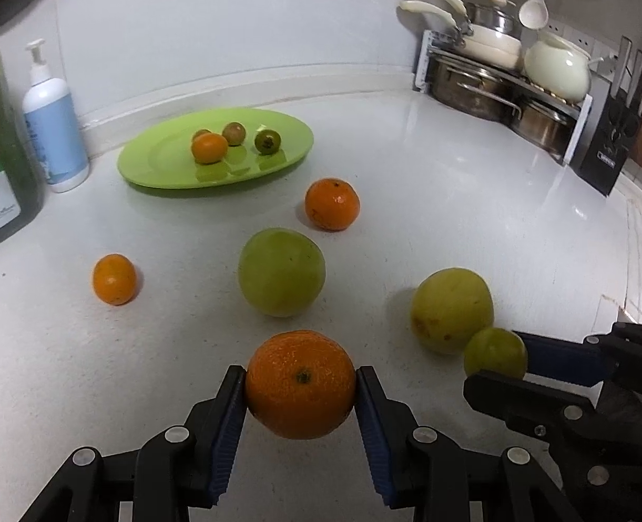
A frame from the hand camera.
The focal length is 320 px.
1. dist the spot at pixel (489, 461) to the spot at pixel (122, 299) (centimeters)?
That's roughly 20.8 centimeters.
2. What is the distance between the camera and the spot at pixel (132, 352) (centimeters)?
16.1 centimeters.
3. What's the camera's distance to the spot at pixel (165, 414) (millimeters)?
Roughly 138 millimeters.
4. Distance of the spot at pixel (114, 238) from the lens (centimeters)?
About 23.2 centimeters from the camera.
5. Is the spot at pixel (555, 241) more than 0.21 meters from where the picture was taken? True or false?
true
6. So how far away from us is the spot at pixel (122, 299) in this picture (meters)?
It's 0.177 meters away.
